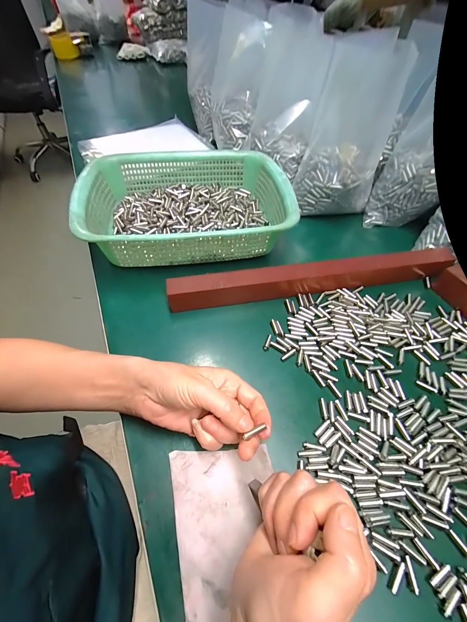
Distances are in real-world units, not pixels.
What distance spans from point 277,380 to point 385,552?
0.16 meters

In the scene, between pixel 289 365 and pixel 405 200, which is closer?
pixel 289 365

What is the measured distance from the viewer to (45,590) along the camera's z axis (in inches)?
6.09

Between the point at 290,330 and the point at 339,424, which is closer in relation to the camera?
the point at 339,424

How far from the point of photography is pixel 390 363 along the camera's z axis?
0.30 metres

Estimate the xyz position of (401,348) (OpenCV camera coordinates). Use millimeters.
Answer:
(203, 45, 310)

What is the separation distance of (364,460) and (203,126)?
72.2cm

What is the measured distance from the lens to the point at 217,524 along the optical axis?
0.21 m

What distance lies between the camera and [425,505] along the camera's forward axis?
0.22 m

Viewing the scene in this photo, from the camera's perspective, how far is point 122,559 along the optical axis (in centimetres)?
28.6

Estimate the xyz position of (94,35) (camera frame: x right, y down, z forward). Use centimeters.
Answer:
(-58.9, -117.0, 108.8)

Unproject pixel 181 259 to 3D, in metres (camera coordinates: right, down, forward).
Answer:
(-0.073, -0.073, 0.362)

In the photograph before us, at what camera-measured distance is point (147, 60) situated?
3.266 feet

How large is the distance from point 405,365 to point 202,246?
28.7 centimetres

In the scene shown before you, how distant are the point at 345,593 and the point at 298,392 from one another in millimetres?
171

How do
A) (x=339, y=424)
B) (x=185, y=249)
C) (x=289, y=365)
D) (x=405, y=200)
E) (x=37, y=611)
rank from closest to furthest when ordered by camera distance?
(x=37, y=611), (x=339, y=424), (x=289, y=365), (x=185, y=249), (x=405, y=200)

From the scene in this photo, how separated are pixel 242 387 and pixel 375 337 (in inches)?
7.40

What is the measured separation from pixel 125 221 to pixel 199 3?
0.47 meters

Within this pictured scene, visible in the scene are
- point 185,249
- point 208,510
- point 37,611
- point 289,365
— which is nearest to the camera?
point 37,611

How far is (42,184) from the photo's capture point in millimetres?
1860

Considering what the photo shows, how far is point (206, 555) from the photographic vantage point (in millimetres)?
197

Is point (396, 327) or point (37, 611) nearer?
point (37, 611)

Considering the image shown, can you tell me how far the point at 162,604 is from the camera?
0.18 m
